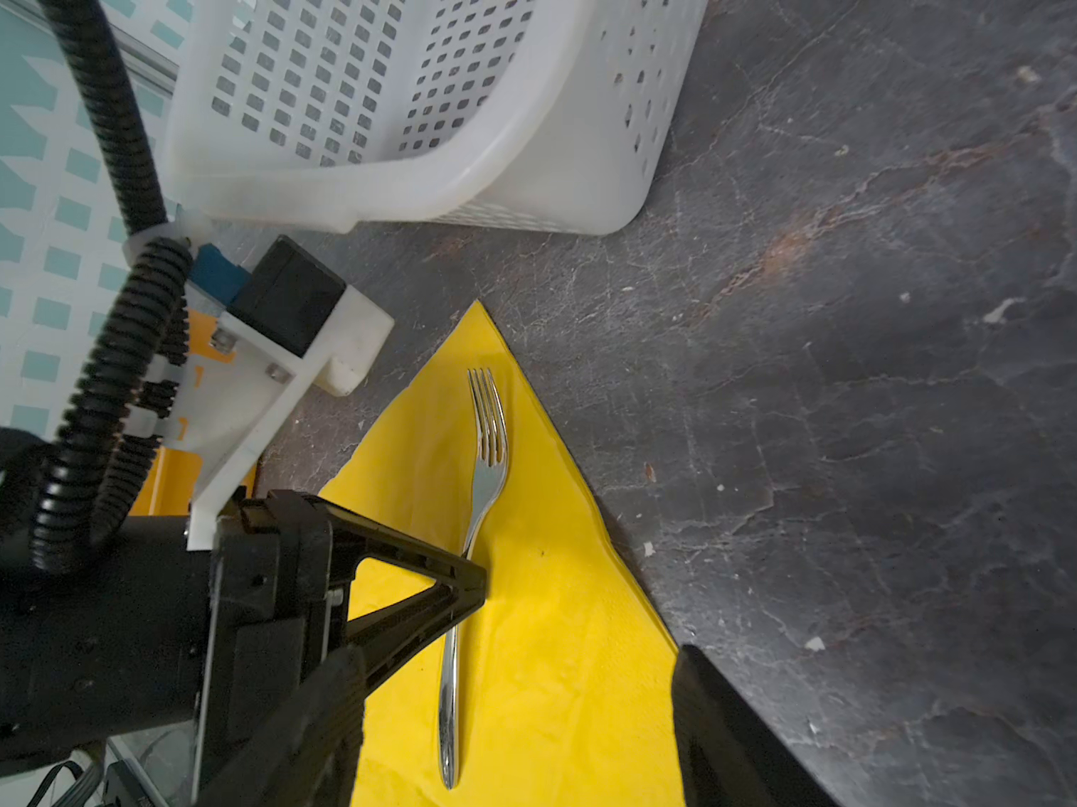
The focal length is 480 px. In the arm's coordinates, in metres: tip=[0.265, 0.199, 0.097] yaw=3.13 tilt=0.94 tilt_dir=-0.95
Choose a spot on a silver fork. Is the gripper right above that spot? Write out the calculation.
Silver fork: pixel (493, 436)
Going straight down, the gripper lands at: (673, 621)
Error right in the image ≈ -0.076 m
Error up in the image ≈ 0.066 m
Image right, in the arm's axes = (cos(yaw), sin(yaw)) = (cos(3.13), sin(3.13)) = (-1.000, 0.012)
Image up, in the arm's axes = (-sin(yaw), cos(yaw)) = (-0.012, -1.000)
Move = error right · image right + error up · image up = -0.076 · (-1.000, 0.012) + 0.066 · (-0.012, -1.000) = (0.075, -0.067) m
New position = tip + move = (0.265, 0.199) + (0.075, -0.067) = (0.340, 0.132) m
Distance to move = √(0.075² + (-0.067)²) = 0.101 m
Lined up (within 0.02 m)? 0.101 ≥ 0.02, so no
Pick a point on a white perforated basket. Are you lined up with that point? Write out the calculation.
White perforated basket: pixel (450, 111)
Going straight down, the gripper lands at: (673, 621)
Error right in the image ≈ -0.100 m
Error up in the image ≈ 0.239 m
Image right, in the arm's axes = (cos(yaw), sin(yaw)) = (cos(3.13), sin(3.13)) = (-1.000, 0.012)
Image up, in the arm's axes = (-sin(yaw), cos(yaw)) = (-0.012, -1.000)
Move = error right · image right + error up · image up = -0.100 · (-1.000, 0.012) + 0.239 · (-0.012, -1.000) = (0.097, -0.240) m
New position = tip + move = (0.265, 0.199) + (0.097, -0.240) = (0.362, -0.041) m
Distance to move = √(0.097² + (-0.240)²) = 0.259 m
Lined up (within 0.02 m)? 0.259 ≥ 0.02, so no
